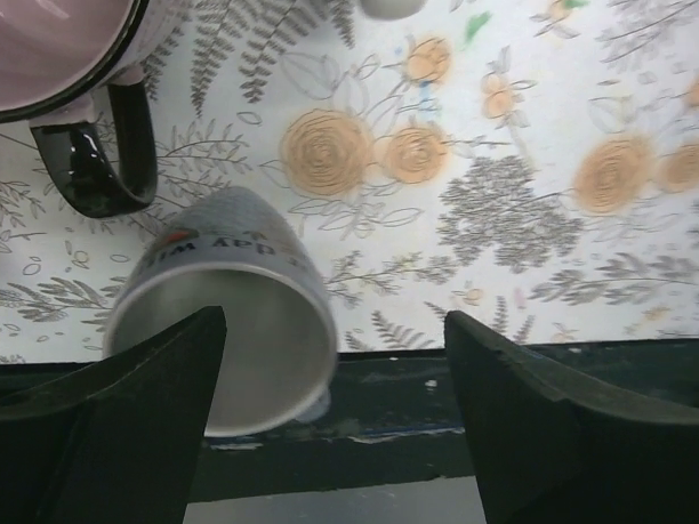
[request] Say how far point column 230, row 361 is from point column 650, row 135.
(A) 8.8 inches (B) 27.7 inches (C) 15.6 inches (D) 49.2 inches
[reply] (A)
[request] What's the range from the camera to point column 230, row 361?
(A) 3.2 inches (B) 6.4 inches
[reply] (B)
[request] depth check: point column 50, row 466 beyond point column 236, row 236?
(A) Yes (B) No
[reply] (B)
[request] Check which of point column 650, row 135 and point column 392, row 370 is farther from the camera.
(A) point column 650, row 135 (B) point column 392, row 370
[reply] (B)
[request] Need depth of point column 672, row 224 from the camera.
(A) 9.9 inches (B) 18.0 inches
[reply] (A)
